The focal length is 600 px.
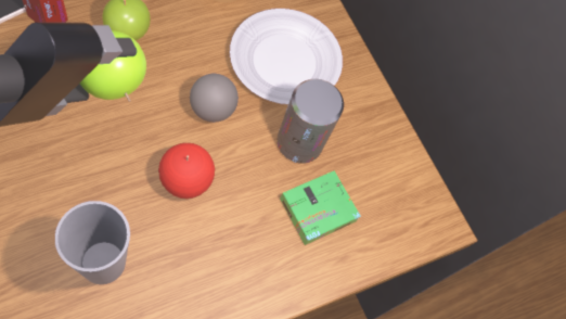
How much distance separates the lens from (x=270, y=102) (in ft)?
2.86

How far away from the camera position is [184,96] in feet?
2.79

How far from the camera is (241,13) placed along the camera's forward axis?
0.93 metres

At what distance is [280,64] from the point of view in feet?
2.94

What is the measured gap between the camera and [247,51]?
89.0 cm

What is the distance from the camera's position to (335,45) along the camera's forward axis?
35.71 inches

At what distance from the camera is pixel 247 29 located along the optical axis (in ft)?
2.94

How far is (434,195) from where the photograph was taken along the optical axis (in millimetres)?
853
